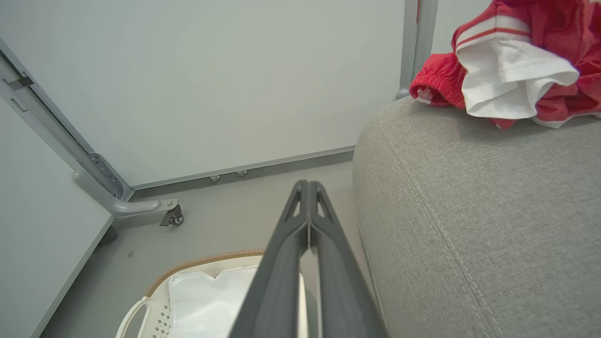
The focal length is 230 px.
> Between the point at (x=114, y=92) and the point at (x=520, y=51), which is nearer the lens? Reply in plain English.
I'd say the point at (x=520, y=51).
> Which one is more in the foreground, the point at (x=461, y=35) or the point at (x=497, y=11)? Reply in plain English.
Going with the point at (x=497, y=11).
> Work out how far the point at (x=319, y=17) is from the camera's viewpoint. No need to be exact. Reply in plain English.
21 in or so.
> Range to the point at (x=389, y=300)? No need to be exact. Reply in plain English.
Roughly 11 in from the viewpoint.
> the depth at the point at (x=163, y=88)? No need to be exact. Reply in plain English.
24 in from the camera.
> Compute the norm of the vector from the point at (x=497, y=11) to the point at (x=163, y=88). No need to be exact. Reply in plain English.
It comes to 27 in.
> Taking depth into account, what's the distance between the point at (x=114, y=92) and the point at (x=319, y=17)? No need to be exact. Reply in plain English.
I get 23 in.
